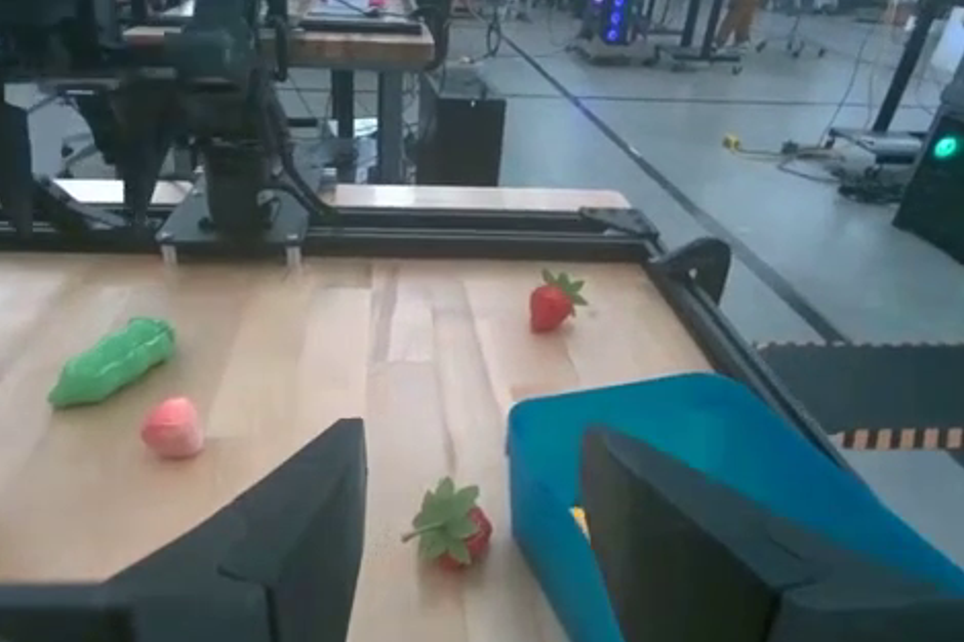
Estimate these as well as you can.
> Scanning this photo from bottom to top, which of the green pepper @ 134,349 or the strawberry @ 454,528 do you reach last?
the green pepper
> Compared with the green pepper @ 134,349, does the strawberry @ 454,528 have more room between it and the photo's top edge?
yes
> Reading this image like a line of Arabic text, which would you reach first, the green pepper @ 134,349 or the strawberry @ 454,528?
the strawberry
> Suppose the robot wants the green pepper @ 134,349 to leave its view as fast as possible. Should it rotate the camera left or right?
right
